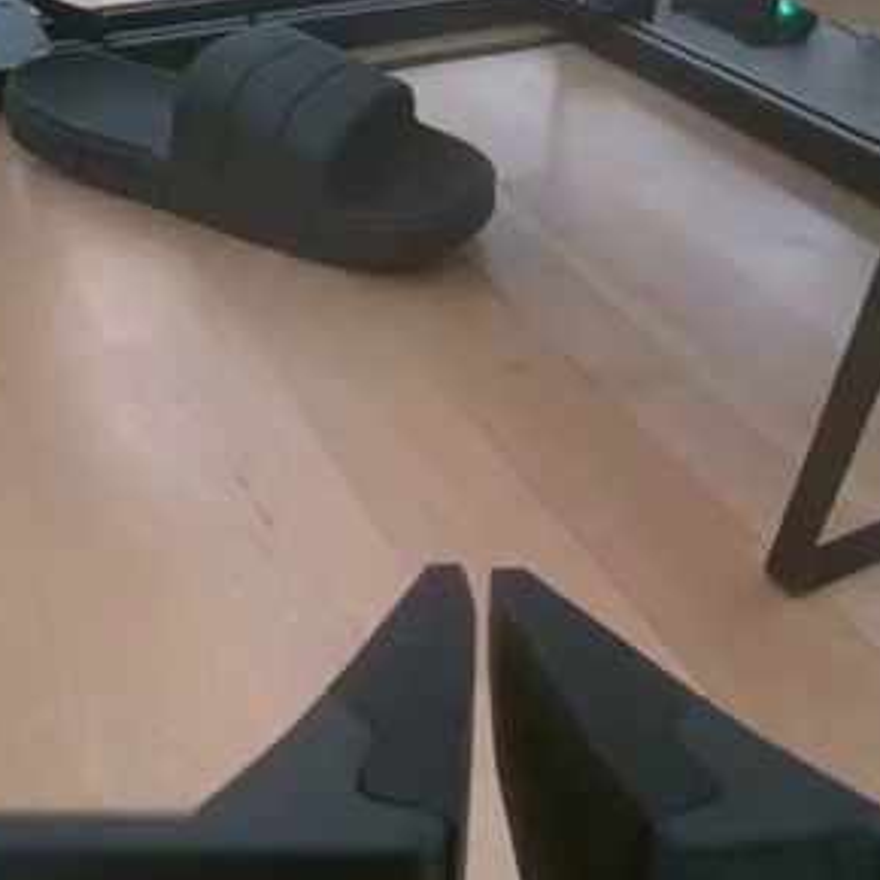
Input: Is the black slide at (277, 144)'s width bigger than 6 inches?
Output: nope
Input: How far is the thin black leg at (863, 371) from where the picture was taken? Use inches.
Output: 8.6 inches
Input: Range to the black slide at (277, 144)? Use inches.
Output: 14.8 inches
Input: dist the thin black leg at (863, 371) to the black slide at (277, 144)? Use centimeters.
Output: 23.8 centimeters
